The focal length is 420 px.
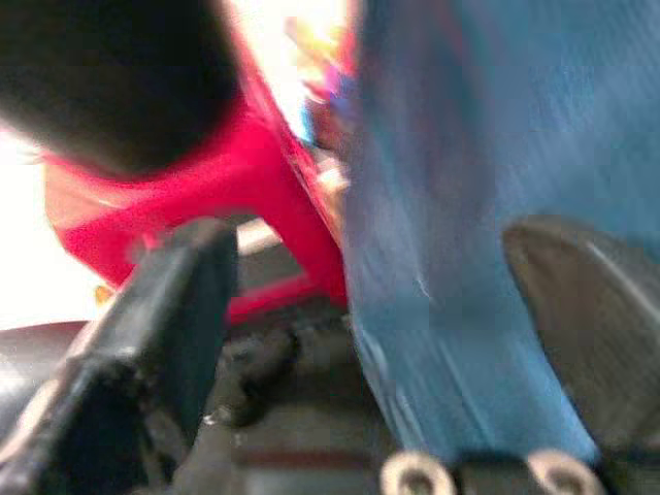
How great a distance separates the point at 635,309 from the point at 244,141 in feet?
1.180

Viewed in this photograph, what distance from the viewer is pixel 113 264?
43.8 centimetres

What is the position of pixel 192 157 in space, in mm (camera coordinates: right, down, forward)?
(-126, -78, 377)

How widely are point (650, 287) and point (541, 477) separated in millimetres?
33

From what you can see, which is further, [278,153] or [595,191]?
[278,153]

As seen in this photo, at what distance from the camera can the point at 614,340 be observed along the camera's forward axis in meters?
0.066

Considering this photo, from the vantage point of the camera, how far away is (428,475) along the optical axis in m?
0.065

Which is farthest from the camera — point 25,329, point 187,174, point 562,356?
point 187,174

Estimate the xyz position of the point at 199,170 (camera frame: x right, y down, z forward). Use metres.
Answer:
(-0.121, -0.067, 0.383)

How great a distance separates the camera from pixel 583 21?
0.095m

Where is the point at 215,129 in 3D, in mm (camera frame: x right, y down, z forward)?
(-105, -103, 375)

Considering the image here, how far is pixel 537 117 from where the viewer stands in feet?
0.387

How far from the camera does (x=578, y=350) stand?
7.6cm

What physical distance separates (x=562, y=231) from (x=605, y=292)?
15mm

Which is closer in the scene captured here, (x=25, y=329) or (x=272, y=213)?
(x=25, y=329)

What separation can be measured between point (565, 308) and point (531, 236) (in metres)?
0.017

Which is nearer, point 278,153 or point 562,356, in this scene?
point 562,356

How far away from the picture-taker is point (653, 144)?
0.285ft

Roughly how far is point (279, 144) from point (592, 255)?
0.347m

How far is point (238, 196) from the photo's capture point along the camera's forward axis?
0.410 m

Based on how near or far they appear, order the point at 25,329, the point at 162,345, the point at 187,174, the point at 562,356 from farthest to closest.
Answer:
the point at 187,174 → the point at 25,329 → the point at 562,356 → the point at 162,345

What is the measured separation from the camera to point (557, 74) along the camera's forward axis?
108 mm

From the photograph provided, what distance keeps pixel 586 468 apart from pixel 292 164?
375 millimetres
